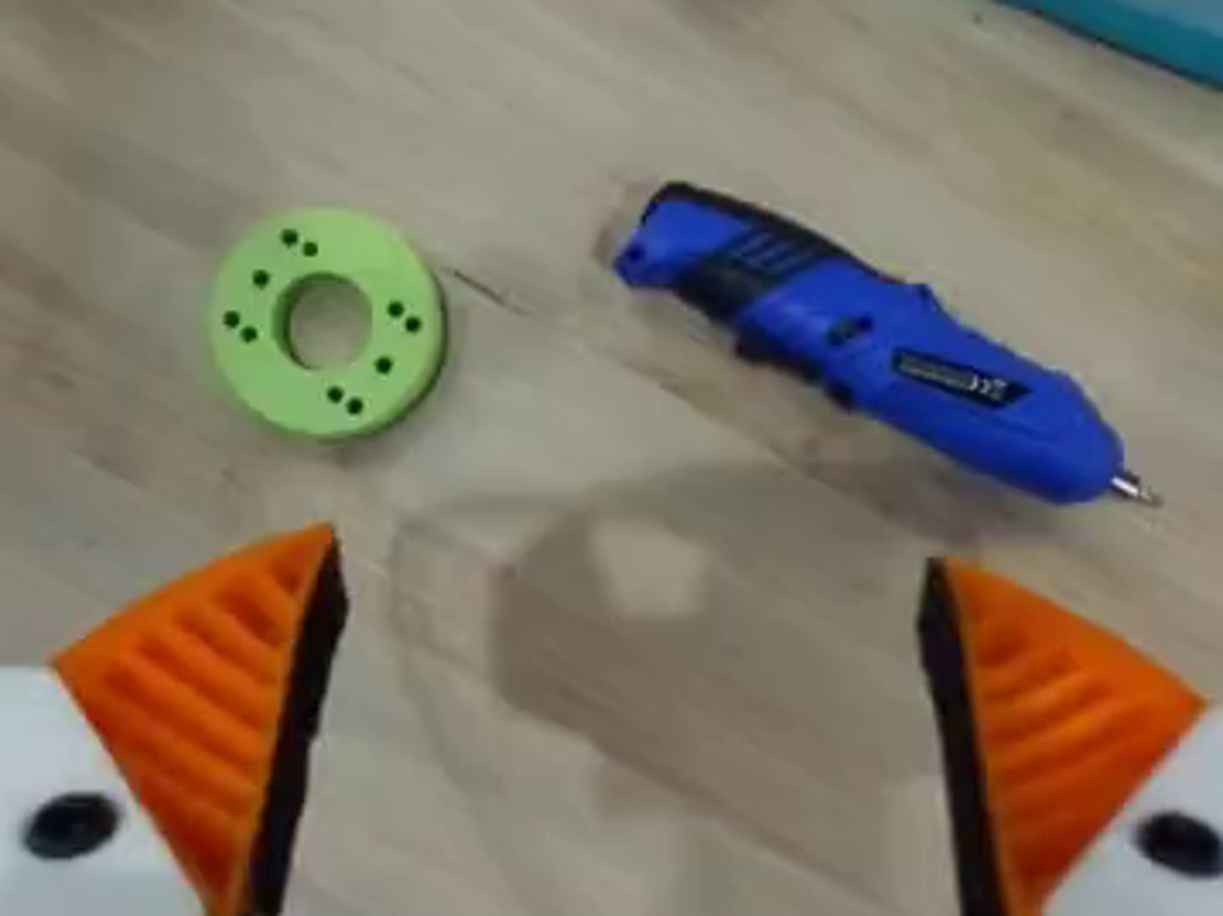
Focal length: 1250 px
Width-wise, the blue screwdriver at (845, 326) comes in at 0.05 m.
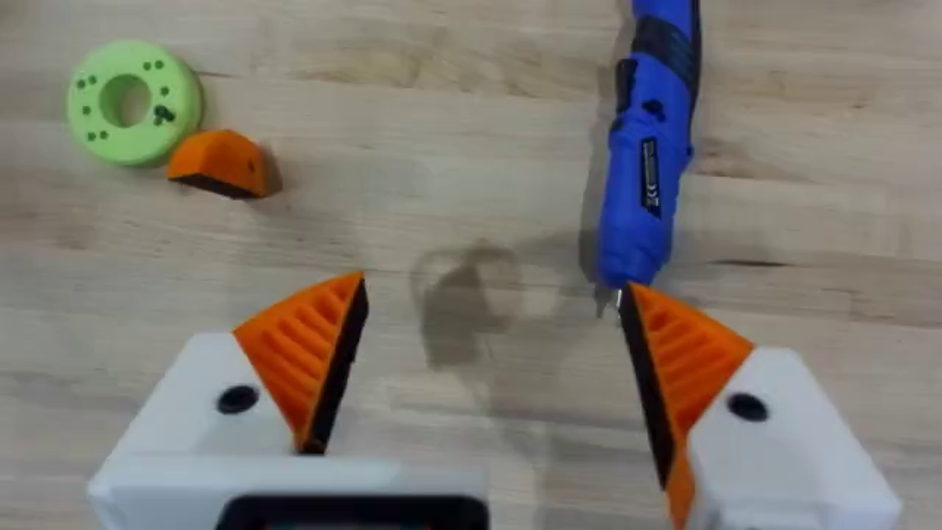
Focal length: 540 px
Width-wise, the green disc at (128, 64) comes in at 0.09 m.
